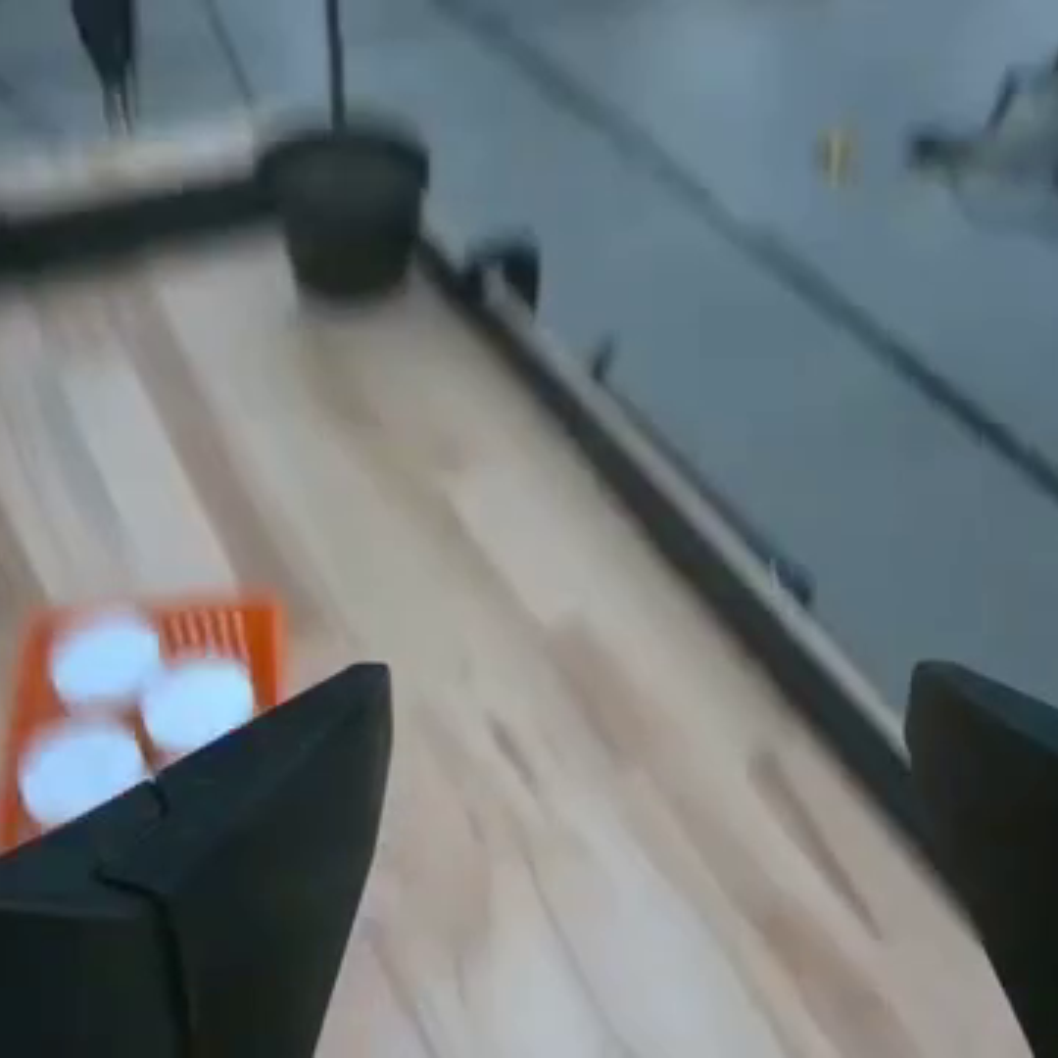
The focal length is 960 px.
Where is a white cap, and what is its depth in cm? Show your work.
Pixel: (201, 700)
Endpoints: (144, 727), (249, 675)
Span in the image = sqrt((249 - 144)^2 + (727 - 675)^2) = 117 px
Physical span ≈ 4.6 cm
Distance from the camera = focal length * physical span / span in the image = 960 * 4.6 / 117 = 37.7 cm
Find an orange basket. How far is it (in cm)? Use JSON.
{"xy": [210, 627], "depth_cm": 47.0}
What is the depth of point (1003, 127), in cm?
304.6
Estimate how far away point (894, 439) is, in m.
2.02
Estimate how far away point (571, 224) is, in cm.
247.1
